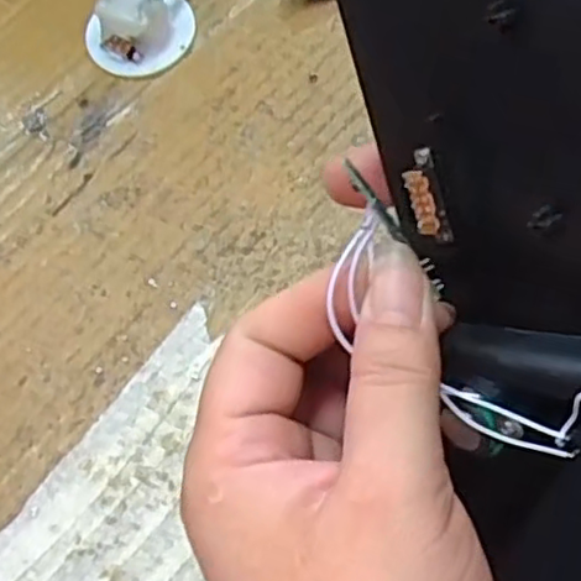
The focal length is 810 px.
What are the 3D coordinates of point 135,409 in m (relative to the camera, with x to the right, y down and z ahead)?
(-0.050, 0.039, 0.267)

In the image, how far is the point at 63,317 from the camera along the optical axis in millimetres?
283

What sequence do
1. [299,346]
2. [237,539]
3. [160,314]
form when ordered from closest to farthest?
[237,539] → [299,346] → [160,314]

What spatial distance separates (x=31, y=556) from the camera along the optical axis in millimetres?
252

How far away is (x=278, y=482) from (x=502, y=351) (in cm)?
6.3

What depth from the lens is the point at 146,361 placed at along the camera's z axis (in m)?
0.273

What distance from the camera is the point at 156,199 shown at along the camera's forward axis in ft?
0.978

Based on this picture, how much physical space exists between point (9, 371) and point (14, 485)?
39 mm

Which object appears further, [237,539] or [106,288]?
[106,288]

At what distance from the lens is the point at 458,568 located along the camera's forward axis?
15.1 cm

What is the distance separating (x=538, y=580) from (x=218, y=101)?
0.667 ft

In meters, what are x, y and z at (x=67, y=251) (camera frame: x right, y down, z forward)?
(-0.078, -0.014, 0.293)

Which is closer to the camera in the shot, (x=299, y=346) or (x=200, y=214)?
(x=299, y=346)

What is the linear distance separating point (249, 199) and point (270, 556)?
0.158 meters

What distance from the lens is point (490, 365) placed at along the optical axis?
0.639 feet

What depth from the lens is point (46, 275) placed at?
0.291 metres

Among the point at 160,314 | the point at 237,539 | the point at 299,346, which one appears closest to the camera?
the point at 237,539

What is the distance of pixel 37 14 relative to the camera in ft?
1.109

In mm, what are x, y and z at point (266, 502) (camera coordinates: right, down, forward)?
(-5, 45, 172)

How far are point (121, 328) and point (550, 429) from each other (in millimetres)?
154

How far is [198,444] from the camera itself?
184 millimetres

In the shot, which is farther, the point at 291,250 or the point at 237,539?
the point at 291,250
